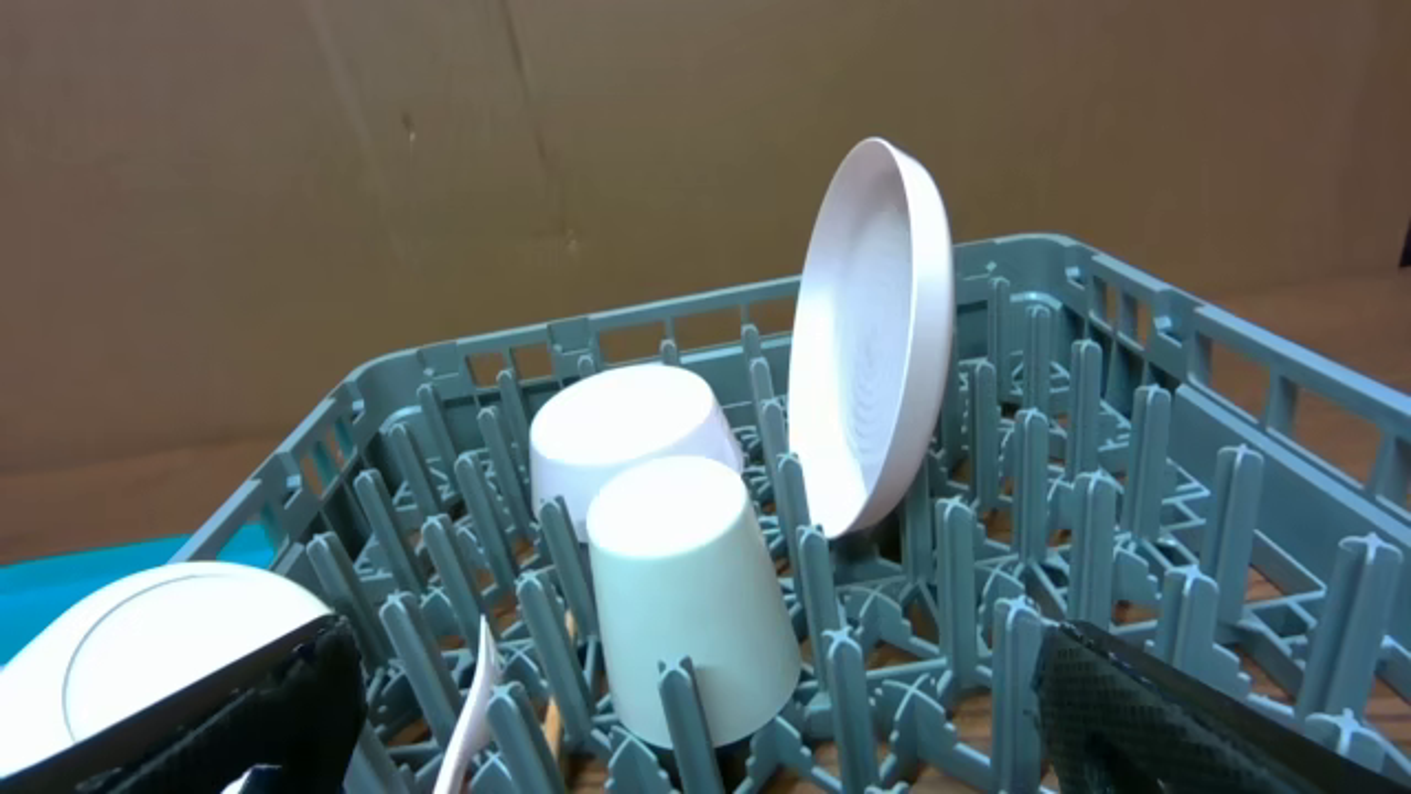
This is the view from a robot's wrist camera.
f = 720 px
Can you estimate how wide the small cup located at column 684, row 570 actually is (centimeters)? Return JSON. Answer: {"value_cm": 6.4}
